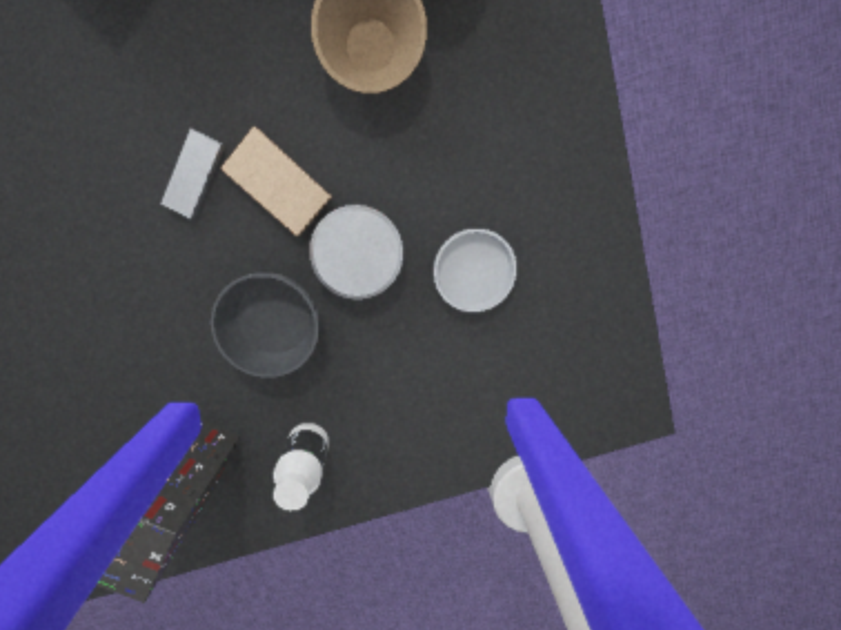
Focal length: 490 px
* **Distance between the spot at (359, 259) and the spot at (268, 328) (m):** 0.121
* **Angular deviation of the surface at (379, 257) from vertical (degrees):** 90
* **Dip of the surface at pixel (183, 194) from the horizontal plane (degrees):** 1
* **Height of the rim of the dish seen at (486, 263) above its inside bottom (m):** 0.015
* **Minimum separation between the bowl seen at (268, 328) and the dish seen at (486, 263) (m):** 0.116
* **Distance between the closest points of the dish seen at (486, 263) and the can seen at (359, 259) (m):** 0.032
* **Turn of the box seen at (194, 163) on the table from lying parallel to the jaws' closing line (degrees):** 61
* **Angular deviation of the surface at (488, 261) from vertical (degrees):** 90
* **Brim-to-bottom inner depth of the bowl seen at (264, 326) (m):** 0.035
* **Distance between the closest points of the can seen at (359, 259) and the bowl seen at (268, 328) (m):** 0.017
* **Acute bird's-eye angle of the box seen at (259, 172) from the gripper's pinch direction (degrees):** 43
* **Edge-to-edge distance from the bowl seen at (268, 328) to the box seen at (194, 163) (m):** 0.072
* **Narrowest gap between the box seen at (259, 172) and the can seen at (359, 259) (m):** 0.009
